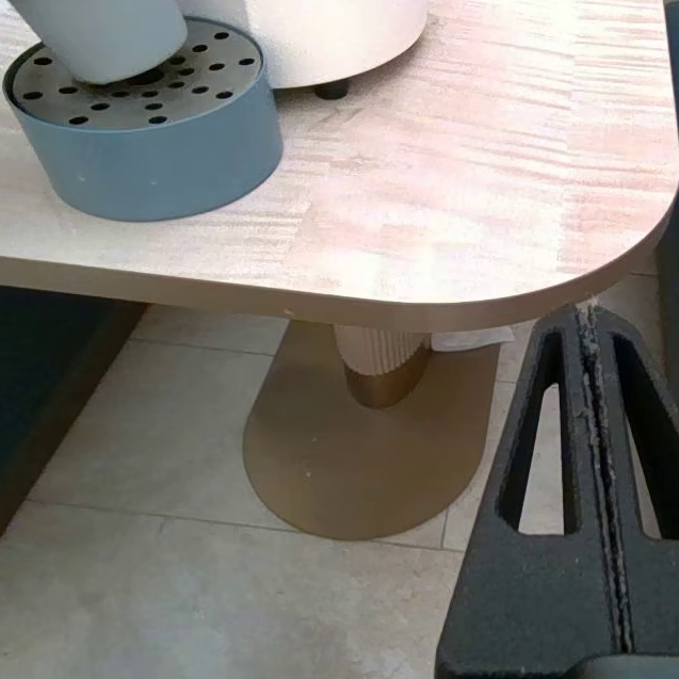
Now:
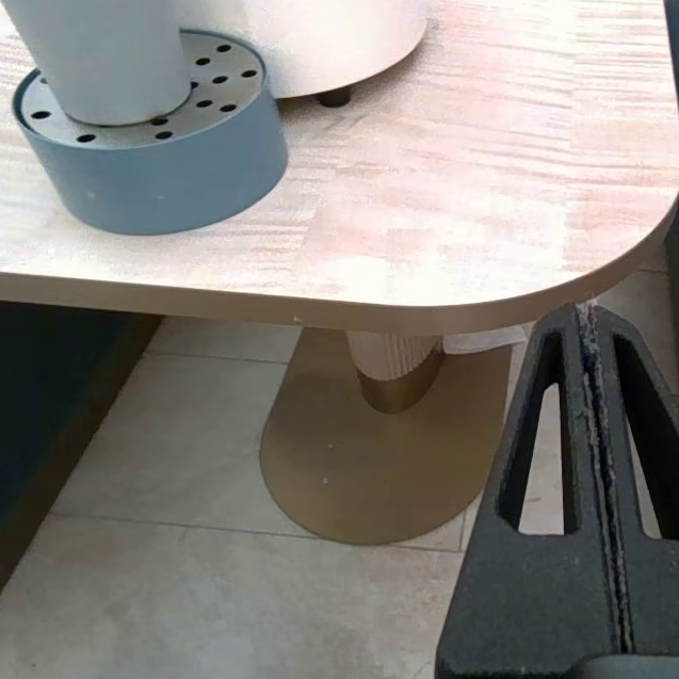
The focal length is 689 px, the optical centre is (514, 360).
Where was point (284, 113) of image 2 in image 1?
[280, 104]
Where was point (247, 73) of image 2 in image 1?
[245, 61]
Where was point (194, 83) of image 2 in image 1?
[189, 69]
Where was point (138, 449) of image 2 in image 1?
[118, 437]
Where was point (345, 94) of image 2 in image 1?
[343, 86]
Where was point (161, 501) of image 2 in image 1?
[141, 491]
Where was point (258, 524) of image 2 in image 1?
[239, 517]
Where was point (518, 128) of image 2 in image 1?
[516, 127]
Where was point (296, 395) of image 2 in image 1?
[281, 388]
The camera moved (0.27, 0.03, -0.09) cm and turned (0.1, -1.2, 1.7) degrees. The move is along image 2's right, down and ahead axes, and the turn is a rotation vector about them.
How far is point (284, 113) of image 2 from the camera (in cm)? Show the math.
In image 1: (280, 104)
Lens distortion: small
Corrected for the turn = (280, 104) rotated by (-0.1, 1.2, -1.7) degrees = (289, 114)
Parallax in x = 289 - 284 = 5 px, too small to triangulate
Estimated depth ≈ 43.2 cm
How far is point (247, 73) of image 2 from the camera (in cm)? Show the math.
In image 1: (245, 61)
Lens distortion: small
Corrected for the turn = (245, 61) rotated by (-0.1, 1.2, -1.7) degrees = (253, 73)
Parallax in x = 253 - 247 = 6 px, too small to triangulate
Estimated depth ≈ 35.8 cm
